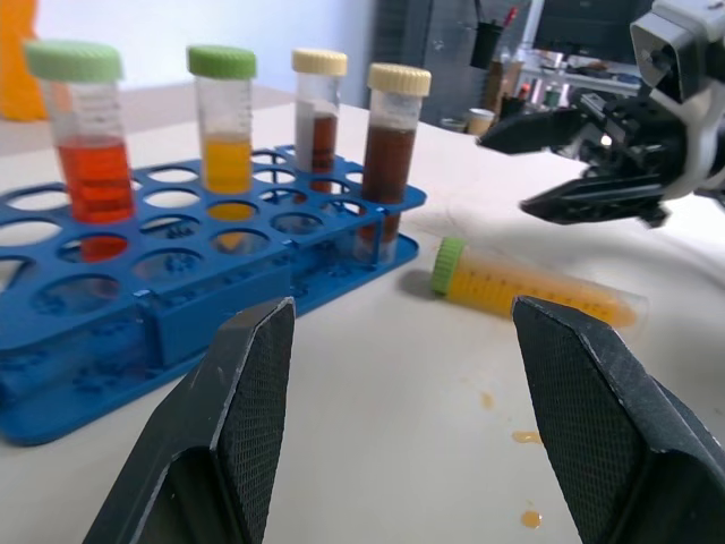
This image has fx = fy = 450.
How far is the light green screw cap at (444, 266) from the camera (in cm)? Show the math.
True size ≈ 3.5 cm
Opposite edges: (435, 292), (455, 238)
Size in the image = √((455 - 435)² + (292 - 238)²) = 58 px
Distance from the camera = focal length · true size / size in the image = 450 · 3.5 / 58 = 27.2 cm
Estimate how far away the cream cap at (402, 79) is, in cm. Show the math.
True size ≈ 3.3 cm
Opposite edges: (370, 75), (429, 83)
Size in the image = √((429 - 370)² + (83 - 75)²) = 60 px
Distance from the camera = focal length · true size / size in the image = 450 · 3.3 / 60 = 24.8 cm
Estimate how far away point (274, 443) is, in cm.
8.3
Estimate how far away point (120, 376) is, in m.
0.184
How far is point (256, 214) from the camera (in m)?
0.245
